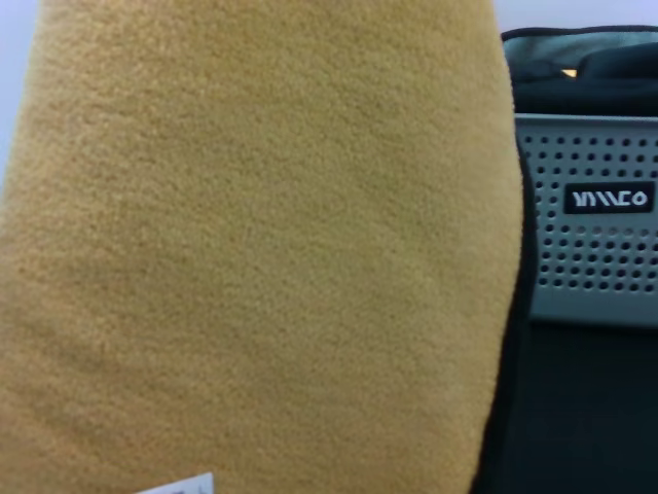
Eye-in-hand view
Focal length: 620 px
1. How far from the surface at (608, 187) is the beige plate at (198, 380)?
The camera can't see the beige plate from here.
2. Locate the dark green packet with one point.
I don't see any dark green packet in this image.
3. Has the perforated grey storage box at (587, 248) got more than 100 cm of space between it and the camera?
Nope
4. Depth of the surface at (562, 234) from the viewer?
43.5 cm
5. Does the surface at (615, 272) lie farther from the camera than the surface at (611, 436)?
Yep
